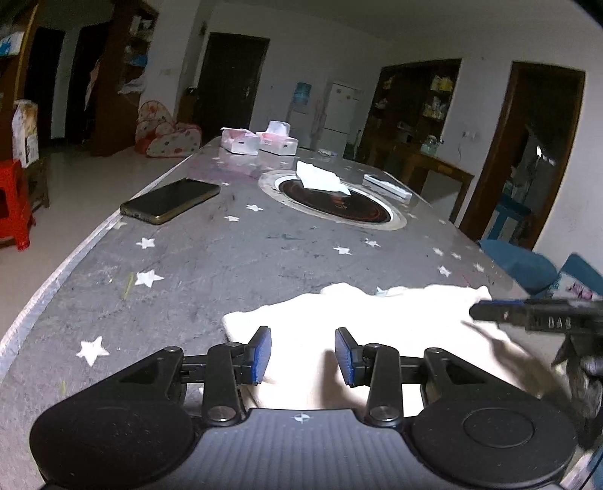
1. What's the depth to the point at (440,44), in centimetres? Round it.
~249 cm.
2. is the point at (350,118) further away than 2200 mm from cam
Yes.
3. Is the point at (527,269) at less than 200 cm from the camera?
Yes.
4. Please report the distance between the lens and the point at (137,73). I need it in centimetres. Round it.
~269 cm.
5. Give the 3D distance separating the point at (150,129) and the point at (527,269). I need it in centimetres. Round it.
~442 cm.
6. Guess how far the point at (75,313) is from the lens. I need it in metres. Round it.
~0.16 m.
